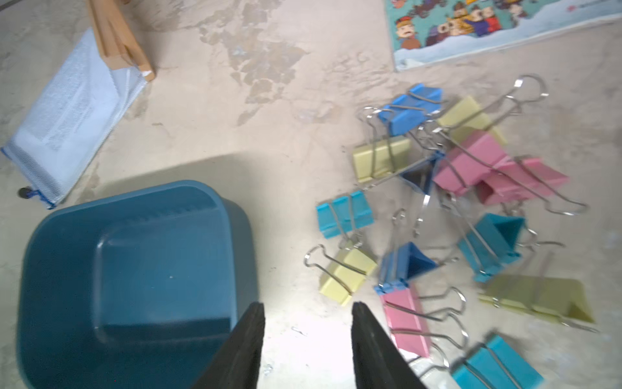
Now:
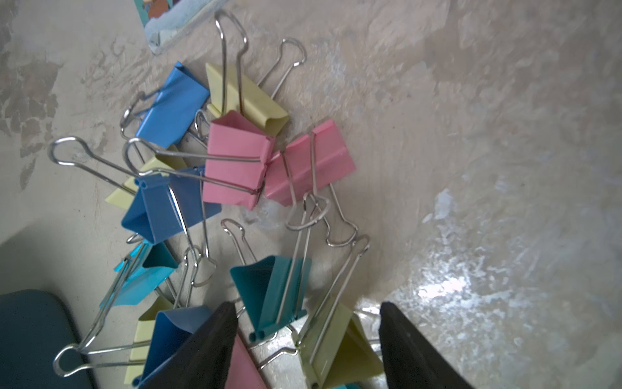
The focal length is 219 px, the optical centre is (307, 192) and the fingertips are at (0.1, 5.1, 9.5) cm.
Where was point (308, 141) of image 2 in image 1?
[516, 166]
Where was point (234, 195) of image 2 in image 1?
[455, 184]
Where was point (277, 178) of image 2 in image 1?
[503, 183]
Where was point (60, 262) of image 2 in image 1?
[255, 188]
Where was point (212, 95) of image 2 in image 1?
[449, 114]
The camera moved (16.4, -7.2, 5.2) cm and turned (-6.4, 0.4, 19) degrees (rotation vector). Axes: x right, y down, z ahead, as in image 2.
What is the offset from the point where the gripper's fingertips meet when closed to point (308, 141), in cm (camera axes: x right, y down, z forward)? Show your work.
Match in image 1: (516, 166)
Lens distortion: small
With the camera's turn undone = (516, 166) rotated by (6.4, -0.4, -19) degrees = (496, 72)
Disparity in x = 496 − 308 = 188 px
Pixels from centre = 496 − 307 = 189 px
Depth = (focal length × move right − pixels from centre × move ahead) ÷ disparity = (219 × 16.4 − 189 × 5.2) ÷ 188 = (3591.6 − 982.8) ÷ 188 = 2608.8 ÷ 188 = 13.9 cm
Right of the camera ≈ 0.1 cm
Down from the camera ≈ -3.0 cm
From the fingertips = (right, down, depth) − fingertips = (0.1, -3.0, 13.9) − (0.1, 5.1, 9.5) = (0.0, -8.1, 4.4) cm
Between the fingers? no
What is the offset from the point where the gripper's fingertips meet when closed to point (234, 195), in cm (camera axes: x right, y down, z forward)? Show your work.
Match in image 1: (455, 184)
Lens distortion: small
With the camera's turn undone = (455, 184) rotated by (6.4, -0.4, -19) degrees = (441, 111)
Disparity in x = 441 − 234 = 207 px
Pixels from centre = 441 − 307 = 134 px
Depth = (focal length × move right − pixels from centre × move ahead) ÷ disparity = (219 × 16.4 − 134 × 5.2) ÷ 207 = (3591.6 − 696.8) ÷ 207 = 2894.8 ÷ 207 = 14.0 cm
Right of the camera = (x − centre x) × depth ÷ focal length = (234 − 307) × 14.0 ÷ 219 = -4.7 cm
Down from the camera = (y − centre y) × depth ÷ focal length = (195 − 192) × 14.0 ÷ 219 = 0.2 cm
From the fingertips = (right, down, depth) − fingertips = (-4.7, 0.2, 14.0) − (0.1, 5.1, 9.5) = (-4.8, -4.9, 4.5) cm
Between the fingers? no
